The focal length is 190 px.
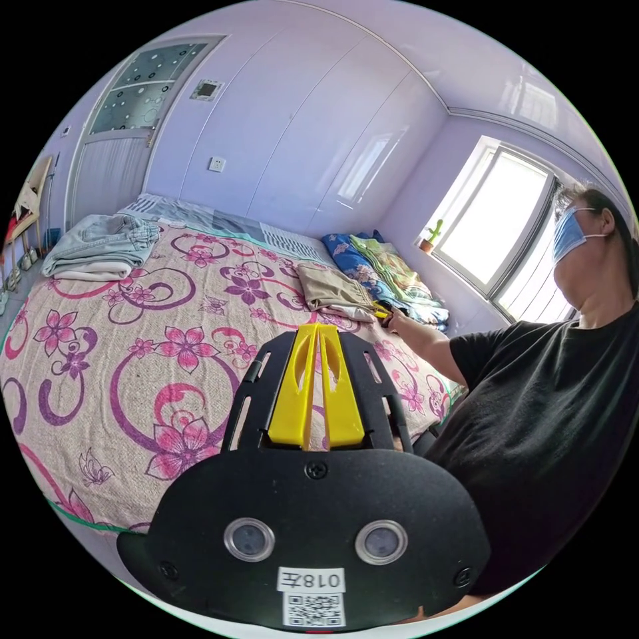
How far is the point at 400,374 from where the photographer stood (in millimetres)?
743

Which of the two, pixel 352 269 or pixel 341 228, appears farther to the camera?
pixel 341 228

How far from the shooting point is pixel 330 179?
4.723ft

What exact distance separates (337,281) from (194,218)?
100.4 cm

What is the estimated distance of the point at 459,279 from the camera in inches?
52.77

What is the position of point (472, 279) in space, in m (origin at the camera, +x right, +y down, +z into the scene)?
(1.356, -0.404, 1.319)

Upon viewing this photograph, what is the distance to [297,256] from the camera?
1235 millimetres

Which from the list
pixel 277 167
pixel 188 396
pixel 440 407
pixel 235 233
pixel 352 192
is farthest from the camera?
pixel 352 192

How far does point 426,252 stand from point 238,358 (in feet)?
6.251

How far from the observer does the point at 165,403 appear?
255 mm

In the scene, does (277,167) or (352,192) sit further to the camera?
(352,192)

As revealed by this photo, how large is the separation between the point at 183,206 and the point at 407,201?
2.150 meters

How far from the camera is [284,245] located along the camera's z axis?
1.293 m

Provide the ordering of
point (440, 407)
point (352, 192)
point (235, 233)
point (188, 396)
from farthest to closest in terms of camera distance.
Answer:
point (352, 192)
point (235, 233)
point (440, 407)
point (188, 396)

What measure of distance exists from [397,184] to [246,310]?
7.156 feet

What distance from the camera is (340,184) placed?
1.508 meters

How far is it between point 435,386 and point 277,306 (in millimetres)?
836

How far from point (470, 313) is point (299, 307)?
4.697 ft

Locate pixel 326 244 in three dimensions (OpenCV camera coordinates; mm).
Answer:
(53, -788, 1736)

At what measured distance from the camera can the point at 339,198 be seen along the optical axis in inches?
63.32

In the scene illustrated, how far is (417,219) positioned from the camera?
1.628 metres

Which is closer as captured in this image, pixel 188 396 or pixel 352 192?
pixel 188 396

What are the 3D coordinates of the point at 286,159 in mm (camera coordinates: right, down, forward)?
(-288, -1383, 1184)
